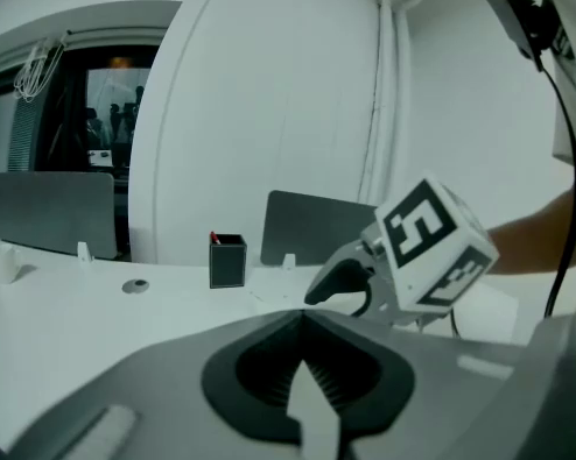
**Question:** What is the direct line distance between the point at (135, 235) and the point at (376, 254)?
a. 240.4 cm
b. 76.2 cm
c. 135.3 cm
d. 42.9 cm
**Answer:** b. 76.2 cm

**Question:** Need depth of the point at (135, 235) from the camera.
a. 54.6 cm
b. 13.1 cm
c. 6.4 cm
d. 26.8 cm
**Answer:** a. 54.6 cm

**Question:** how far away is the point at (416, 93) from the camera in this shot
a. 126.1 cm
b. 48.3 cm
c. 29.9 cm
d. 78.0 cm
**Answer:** d. 78.0 cm

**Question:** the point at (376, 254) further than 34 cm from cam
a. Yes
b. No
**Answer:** b. No

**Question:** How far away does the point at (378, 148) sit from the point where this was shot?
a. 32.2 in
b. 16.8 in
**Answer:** a. 32.2 in

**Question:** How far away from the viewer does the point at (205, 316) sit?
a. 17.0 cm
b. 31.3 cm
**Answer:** b. 31.3 cm

